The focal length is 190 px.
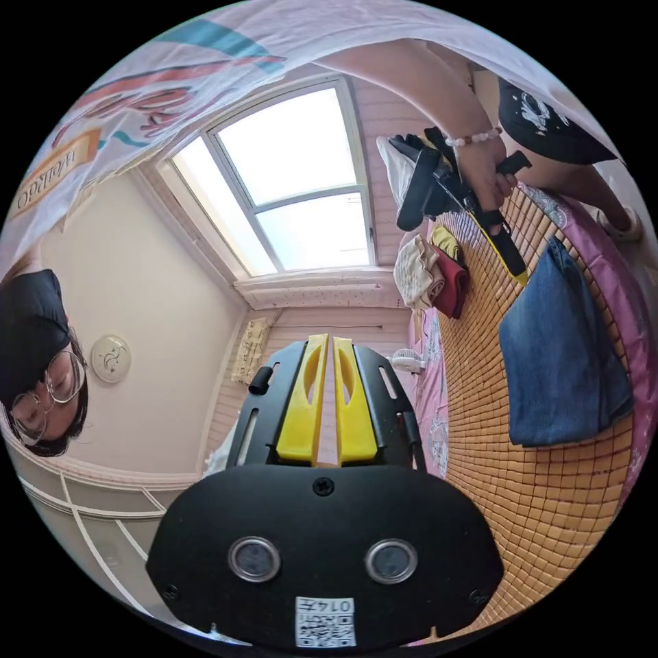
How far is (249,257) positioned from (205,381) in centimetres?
211.1

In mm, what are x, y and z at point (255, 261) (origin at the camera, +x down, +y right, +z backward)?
(-1166, -1206, -2814)

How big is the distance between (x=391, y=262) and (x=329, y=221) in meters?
0.889

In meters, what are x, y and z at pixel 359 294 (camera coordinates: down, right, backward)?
(-0.565, 0.401, -2.655)

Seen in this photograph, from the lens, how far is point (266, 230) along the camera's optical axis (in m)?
2.244

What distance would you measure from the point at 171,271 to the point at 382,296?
2986 mm

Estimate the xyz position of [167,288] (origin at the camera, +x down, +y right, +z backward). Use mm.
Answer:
(-622, -2222, -2017)

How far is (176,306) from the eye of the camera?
7.155 feet

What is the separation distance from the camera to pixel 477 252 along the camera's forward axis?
1.881 feet

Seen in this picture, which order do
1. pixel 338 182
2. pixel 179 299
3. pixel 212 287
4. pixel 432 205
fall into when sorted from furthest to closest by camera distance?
pixel 212 287 > pixel 179 299 > pixel 338 182 > pixel 432 205

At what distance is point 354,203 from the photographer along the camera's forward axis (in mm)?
1774

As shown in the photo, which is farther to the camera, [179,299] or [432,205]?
[179,299]

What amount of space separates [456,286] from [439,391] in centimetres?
71.2

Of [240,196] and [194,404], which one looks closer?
[240,196]

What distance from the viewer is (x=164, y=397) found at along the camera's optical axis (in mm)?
1972

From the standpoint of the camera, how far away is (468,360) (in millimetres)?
715

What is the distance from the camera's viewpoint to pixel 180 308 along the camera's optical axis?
2.245 m

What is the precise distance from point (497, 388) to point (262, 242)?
111.41 inches

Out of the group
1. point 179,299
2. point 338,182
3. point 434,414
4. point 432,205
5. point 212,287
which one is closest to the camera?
point 432,205

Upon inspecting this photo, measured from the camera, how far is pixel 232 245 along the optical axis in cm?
249.0

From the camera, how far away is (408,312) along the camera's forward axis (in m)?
2.669

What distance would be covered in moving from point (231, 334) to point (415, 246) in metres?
3.316
